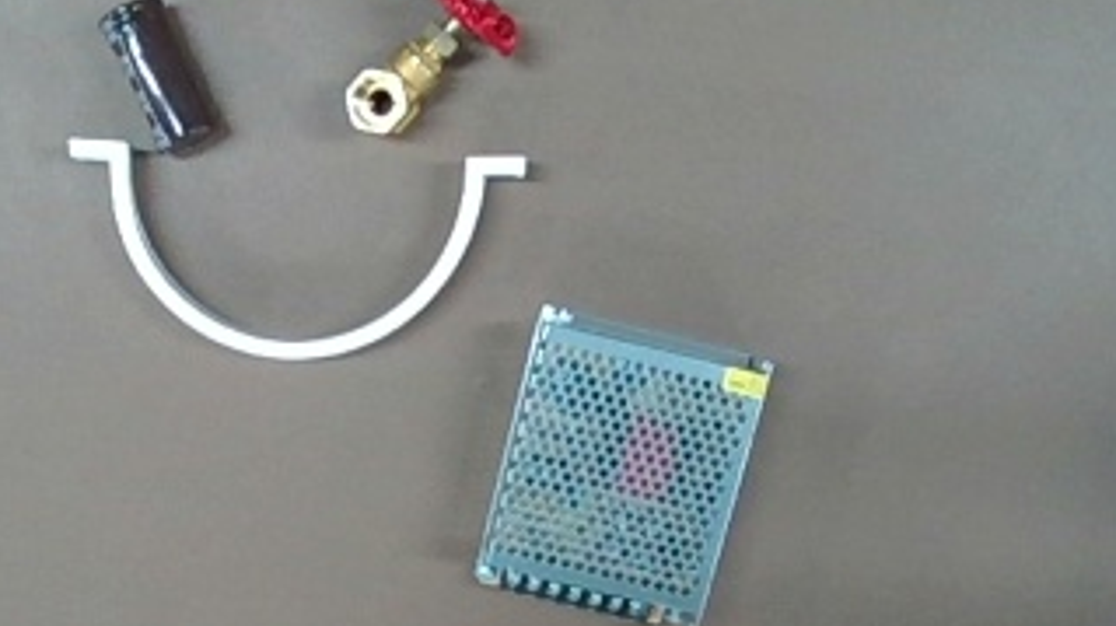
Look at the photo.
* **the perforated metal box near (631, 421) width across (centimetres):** 10.2
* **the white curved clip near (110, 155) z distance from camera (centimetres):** 58.7
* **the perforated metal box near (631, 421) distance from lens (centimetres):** 58.8
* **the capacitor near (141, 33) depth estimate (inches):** 22.6
